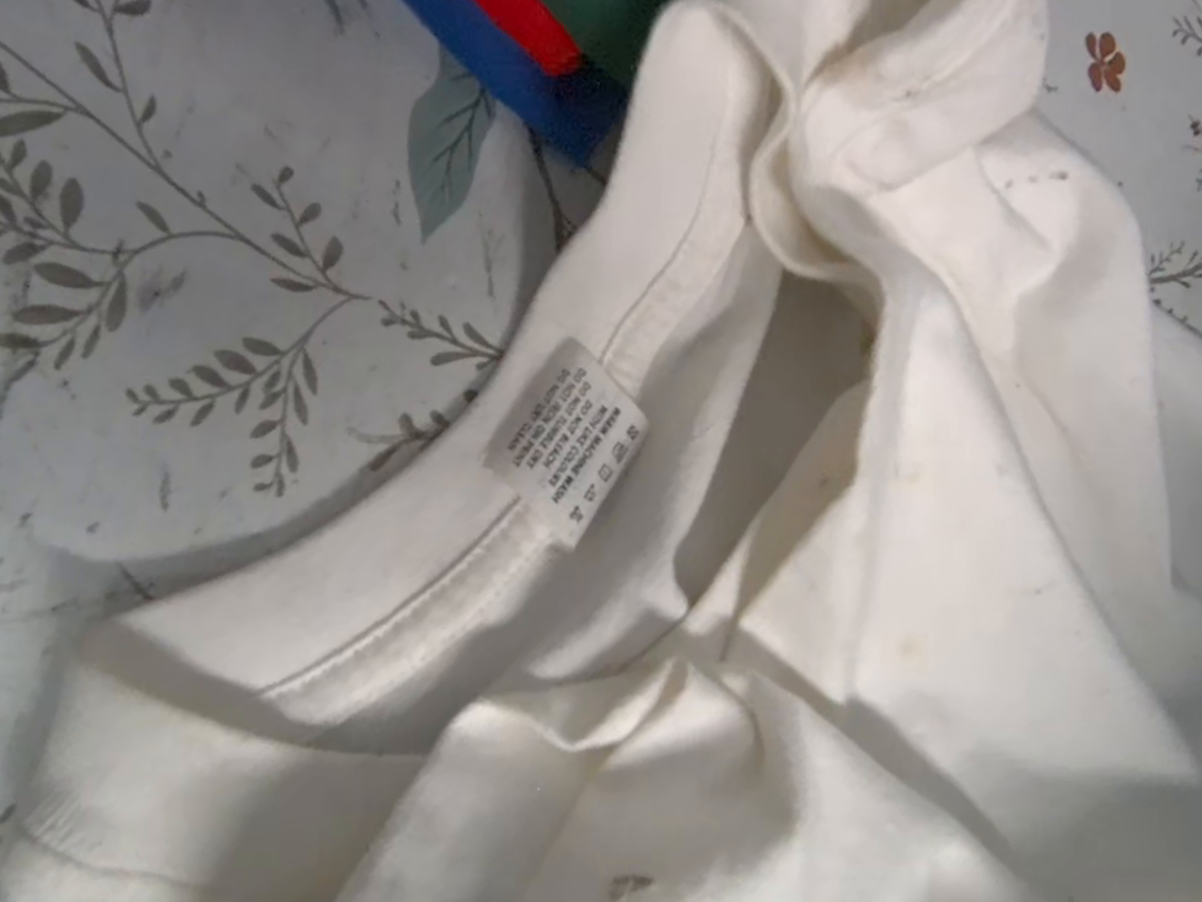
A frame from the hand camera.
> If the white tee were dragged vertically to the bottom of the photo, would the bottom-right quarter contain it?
Yes.
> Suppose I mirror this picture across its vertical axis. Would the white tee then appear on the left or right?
Left.
